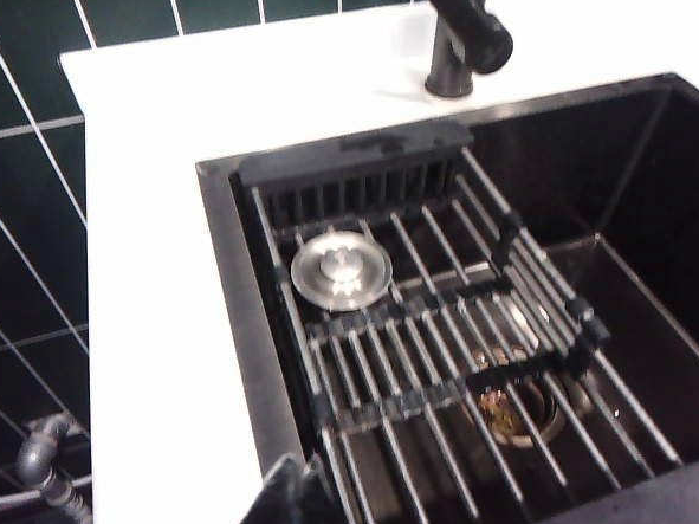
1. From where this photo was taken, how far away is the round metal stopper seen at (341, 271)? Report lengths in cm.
approx. 44.7 cm
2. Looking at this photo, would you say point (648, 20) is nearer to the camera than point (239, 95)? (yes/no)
no
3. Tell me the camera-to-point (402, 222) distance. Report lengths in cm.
approx. 52.4 cm
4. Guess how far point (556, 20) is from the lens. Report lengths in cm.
approx. 61.9 cm
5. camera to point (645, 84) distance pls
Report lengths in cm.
approx. 54.3 cm
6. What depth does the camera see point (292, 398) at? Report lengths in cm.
approx. 34.5 cm
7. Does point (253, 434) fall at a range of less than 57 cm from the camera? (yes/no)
yes
